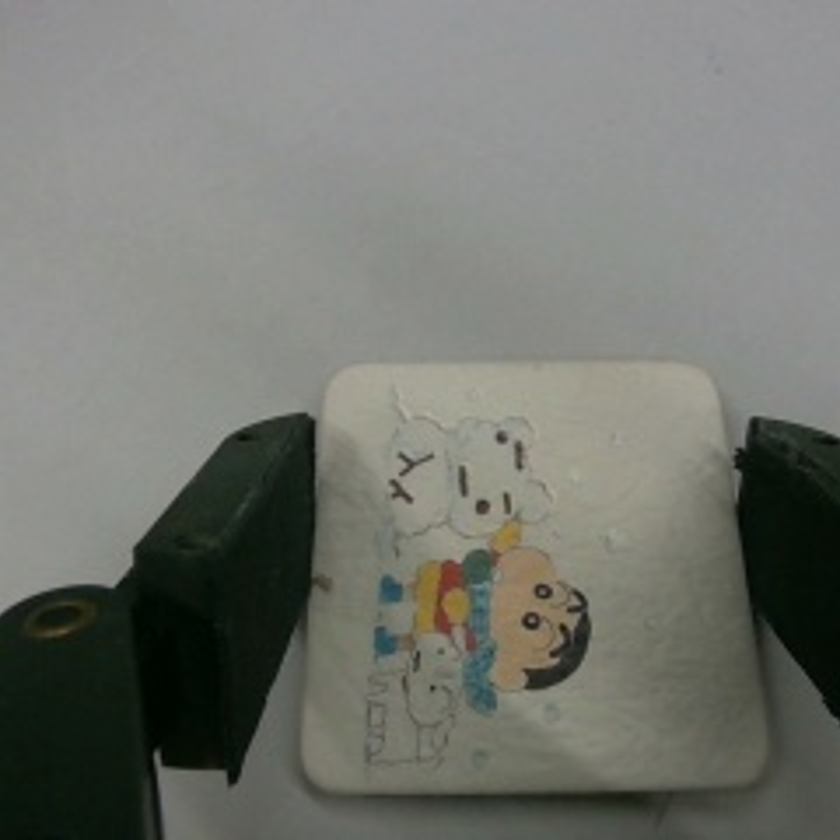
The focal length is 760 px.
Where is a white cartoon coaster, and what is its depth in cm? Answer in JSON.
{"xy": [530, 642], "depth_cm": 9.2}
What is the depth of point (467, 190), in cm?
13.2
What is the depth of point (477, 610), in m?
0.089
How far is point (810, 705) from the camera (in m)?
0.094
